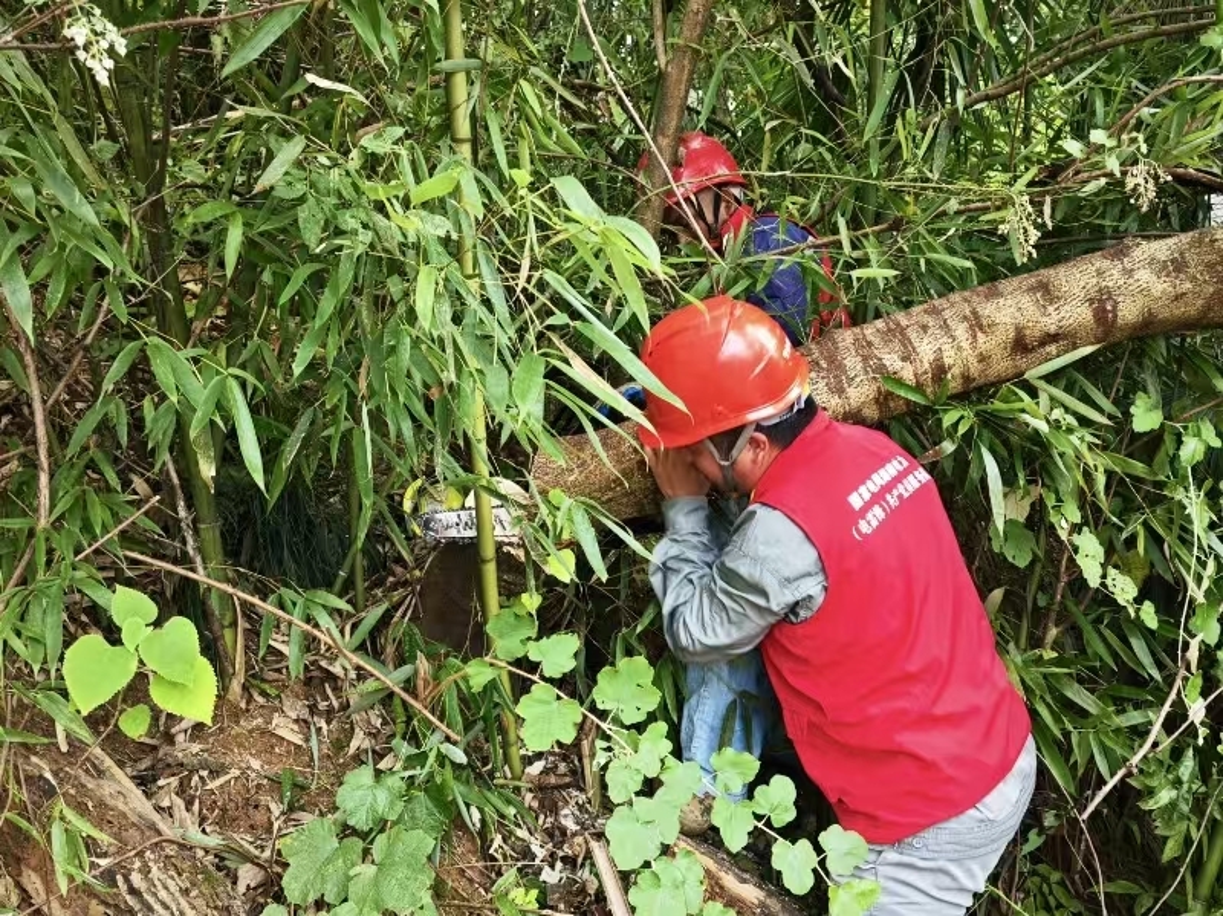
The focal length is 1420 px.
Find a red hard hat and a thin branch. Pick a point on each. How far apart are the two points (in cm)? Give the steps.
Red hard hat: pixel (719, 370), depth ~ 216.7 cm
Thin branch: pixel (301, 627), depth ~ 191.6 cm
Difference across the image ~ 68.7 cm
Depth difference = 216.7 - 191.6 = 25.1 cm
Straight-line distance = sqrt(difference across the image**2 + depth difference**2) = sqrt(68.7**2 + 25.1**2) = 73.1 cm
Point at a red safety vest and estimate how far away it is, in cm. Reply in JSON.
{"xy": [887, 643], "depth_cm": 224.3}
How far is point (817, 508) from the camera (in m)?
2.191
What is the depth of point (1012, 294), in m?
2.446
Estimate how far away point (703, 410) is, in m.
2.191
